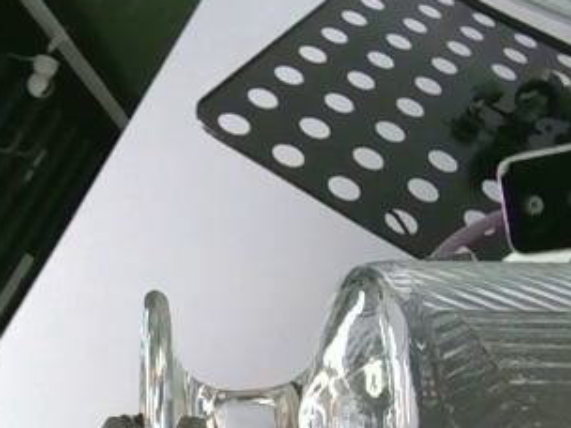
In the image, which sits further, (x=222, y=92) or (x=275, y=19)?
(x=275, y=19)

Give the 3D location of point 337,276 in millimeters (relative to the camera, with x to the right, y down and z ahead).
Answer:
(54, 70, 904)

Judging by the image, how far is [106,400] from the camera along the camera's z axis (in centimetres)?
89.0

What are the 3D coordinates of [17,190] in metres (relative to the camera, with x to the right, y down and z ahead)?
(-0.955, -0.086, 2.828)

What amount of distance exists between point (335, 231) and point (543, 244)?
0.560 meters

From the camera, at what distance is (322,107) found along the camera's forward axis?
60.7 centimetres

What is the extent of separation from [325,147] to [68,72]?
2.363m

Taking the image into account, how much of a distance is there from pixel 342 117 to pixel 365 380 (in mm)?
468

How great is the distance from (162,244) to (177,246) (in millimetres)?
18

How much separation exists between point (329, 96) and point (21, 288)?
267.3cm

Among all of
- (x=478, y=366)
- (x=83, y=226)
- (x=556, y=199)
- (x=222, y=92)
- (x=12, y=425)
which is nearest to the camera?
(x=478, y=366)

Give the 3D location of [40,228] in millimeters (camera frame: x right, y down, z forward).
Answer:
(-937, 51, 3025)

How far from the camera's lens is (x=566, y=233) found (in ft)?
1.166

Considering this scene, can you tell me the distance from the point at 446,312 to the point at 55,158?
116.38 inches

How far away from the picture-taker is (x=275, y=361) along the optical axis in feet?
2.899

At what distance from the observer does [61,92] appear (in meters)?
2.817

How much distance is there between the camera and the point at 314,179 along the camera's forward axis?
0.544m

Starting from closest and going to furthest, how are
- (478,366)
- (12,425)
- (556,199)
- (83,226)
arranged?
1. (478,366)
2. (556,199)
3. (12,425)
4. (83,226)

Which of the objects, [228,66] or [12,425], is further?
[228,66]

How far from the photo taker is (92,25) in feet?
7.881

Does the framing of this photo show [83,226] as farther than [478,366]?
Yes

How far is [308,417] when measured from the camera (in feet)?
0.516

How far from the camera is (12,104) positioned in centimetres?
260.4
